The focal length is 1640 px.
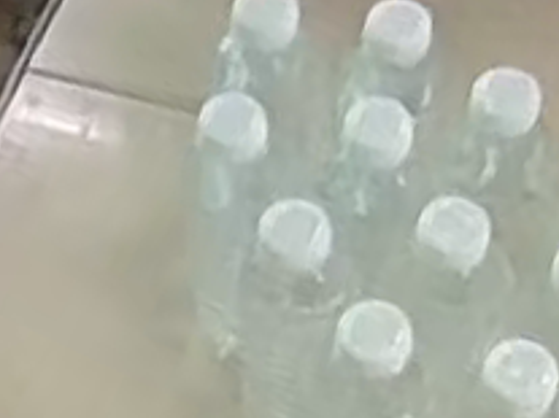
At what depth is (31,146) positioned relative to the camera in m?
0.901

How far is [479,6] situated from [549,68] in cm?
5.2

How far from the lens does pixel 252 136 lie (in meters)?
0.678

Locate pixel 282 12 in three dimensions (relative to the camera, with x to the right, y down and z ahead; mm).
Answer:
(1, -86, 720)

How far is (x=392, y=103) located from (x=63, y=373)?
0.234m

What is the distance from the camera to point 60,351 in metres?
0.814

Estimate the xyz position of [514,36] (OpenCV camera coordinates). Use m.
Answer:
(0.127, -0.093, 0.894)

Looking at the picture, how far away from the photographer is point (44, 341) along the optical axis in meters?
0.818

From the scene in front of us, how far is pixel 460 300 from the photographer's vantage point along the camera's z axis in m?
0.686

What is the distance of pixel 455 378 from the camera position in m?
0.683

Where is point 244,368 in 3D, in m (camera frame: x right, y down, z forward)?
(-0.017, 0.077, 0.789)

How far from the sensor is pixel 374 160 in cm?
68.0

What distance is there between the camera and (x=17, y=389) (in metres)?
0.804

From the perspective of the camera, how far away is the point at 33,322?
32.46 inches
